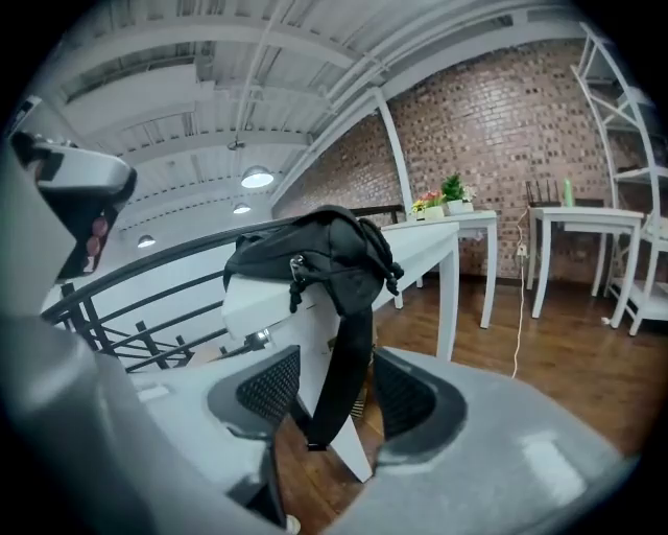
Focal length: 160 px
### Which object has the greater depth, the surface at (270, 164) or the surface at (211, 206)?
surface at (211, 206)

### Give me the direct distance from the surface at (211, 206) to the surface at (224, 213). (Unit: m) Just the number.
0.55

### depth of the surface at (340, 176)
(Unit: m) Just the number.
2.56

